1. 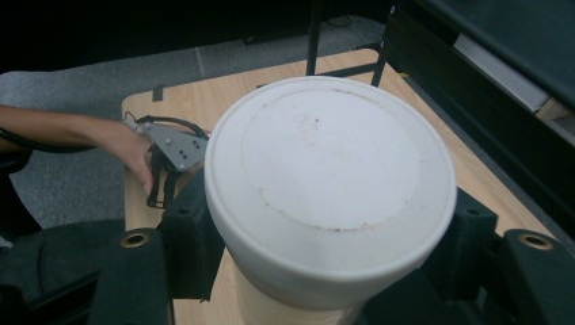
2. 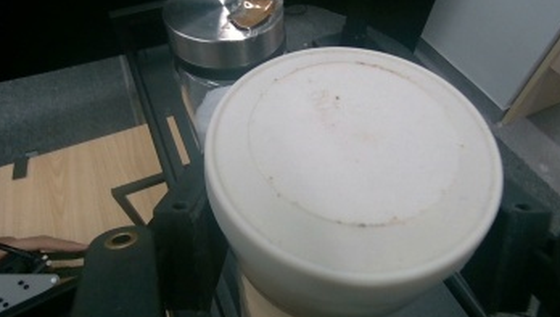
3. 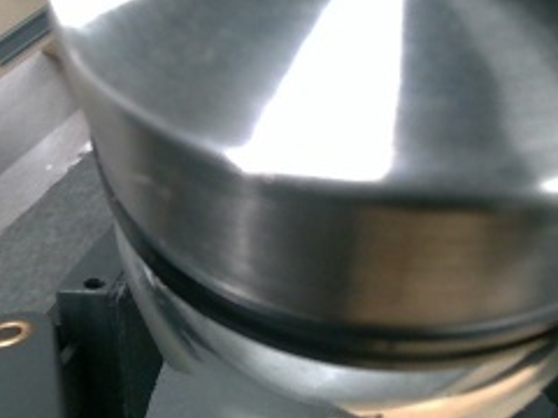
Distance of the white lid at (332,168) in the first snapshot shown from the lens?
approx. 67 mm
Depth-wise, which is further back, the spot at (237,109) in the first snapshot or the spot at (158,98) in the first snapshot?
the spot at (158,98) in the first snapshot
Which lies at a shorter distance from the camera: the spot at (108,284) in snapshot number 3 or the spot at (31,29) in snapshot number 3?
the spot at (108,284) in snapshot number 3
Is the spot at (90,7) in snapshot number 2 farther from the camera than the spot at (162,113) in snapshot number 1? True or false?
true
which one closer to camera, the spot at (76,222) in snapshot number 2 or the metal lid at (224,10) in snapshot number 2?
the metal lid at (224,10) in snapshot number 2
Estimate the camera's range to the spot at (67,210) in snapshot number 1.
approx. 1155 mm
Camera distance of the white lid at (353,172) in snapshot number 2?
approx. 65 mm
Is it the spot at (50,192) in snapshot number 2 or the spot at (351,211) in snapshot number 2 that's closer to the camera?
the spot at (351,211) in snapshot number 2
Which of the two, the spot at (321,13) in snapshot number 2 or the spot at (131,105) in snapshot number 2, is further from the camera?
the spot at (321,13) in snapshot number 2
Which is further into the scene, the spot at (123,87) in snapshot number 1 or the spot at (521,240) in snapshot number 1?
the spot at (123,87) in snapshot number 1
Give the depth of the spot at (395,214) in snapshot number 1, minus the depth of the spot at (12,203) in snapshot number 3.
-1553 mm
